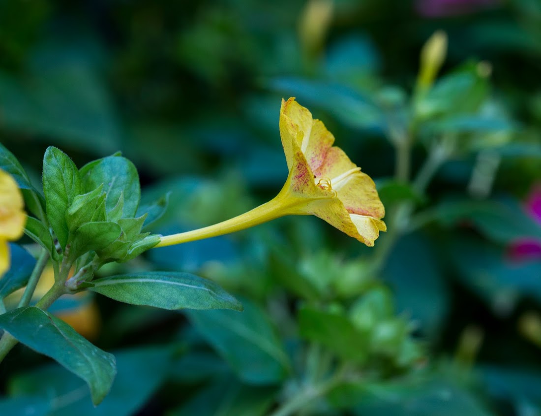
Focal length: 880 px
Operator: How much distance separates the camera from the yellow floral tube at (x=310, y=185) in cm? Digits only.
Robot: 17.8
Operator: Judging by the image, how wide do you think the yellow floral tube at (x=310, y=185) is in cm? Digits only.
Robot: 2.6
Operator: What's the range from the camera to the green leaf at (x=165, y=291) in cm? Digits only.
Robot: 17.8
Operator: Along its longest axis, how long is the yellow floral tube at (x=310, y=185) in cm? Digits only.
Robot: 4.7
